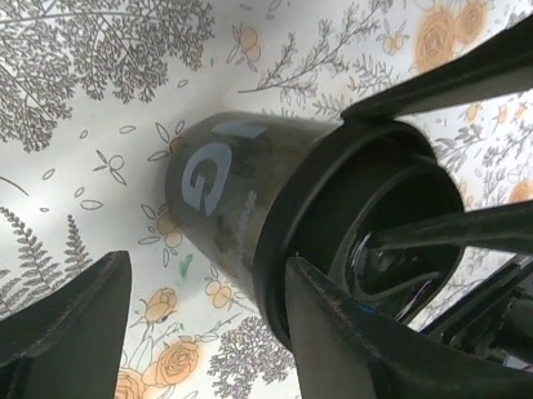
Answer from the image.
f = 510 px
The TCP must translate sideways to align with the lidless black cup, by 1.8 centimeters to the right.
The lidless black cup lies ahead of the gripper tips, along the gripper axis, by 2.4 centimeters.
